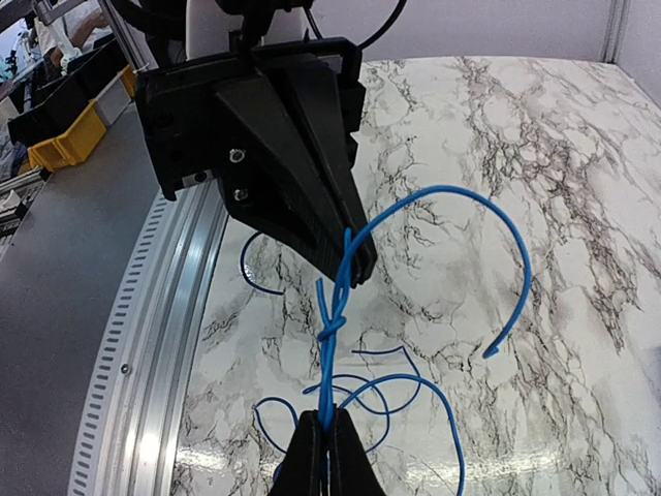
The direct distance between the surface at (563, 197) and the surface at (149, 297) works out to 470 millimetres.
From the lens, the surface at (270, 162) is about 112 millimetres away.
The picture puts the surface at (608, 190) at a depth of 322 millimetres.
The depth at the surface at (563, 197) is 330 millimetres.
The vector from the surface at (472, 178) to the surface at (67, 434) has a length of 523 millimetres.
Measured in 3D, the distance from the surface at (608, 190) to the surface at (180, 335) is 500 millimetres.
